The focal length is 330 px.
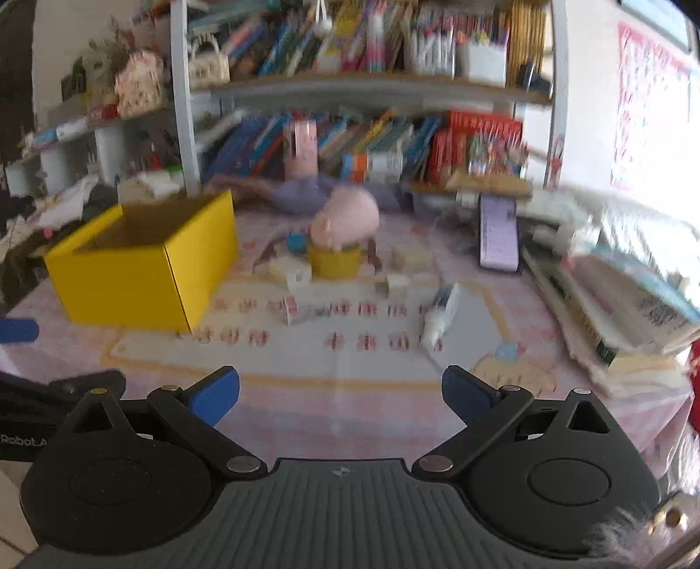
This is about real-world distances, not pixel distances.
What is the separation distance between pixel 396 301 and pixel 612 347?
0.952 feet

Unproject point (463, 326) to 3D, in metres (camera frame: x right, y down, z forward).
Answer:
(0.153, 0.042, 0.381)

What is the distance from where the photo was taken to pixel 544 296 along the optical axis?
0.428 meters

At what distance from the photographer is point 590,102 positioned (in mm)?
729

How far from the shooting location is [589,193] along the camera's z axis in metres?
0.815

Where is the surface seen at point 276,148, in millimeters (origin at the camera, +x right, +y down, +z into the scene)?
(-169, -377, 791)

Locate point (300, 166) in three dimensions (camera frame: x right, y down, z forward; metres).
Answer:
(-0.094, -0.298, 0.733)

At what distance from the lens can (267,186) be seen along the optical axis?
0.686 metres

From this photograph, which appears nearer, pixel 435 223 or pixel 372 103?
pixel 435 223

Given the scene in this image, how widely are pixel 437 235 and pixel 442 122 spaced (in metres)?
0.362

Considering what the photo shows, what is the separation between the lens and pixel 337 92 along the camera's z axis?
82.9 centimetres

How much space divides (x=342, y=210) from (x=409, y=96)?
0.624m

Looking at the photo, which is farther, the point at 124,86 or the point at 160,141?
the point at 160,141

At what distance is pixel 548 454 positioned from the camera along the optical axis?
52 mm

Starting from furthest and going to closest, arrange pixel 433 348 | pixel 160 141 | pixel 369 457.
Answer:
pixel 160 141 > pixel 433 348 > pixel 369 457

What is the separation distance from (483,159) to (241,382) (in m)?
0.717

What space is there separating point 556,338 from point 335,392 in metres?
0.291

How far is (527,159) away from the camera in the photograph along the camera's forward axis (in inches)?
27.98

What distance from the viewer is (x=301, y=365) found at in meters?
0.333

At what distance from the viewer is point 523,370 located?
0.313 meters

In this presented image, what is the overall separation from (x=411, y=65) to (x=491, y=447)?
76.2 cm

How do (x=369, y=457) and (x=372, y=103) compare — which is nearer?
(x=369, y=457)

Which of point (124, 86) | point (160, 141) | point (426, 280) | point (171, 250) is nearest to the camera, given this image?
point (171, 250)
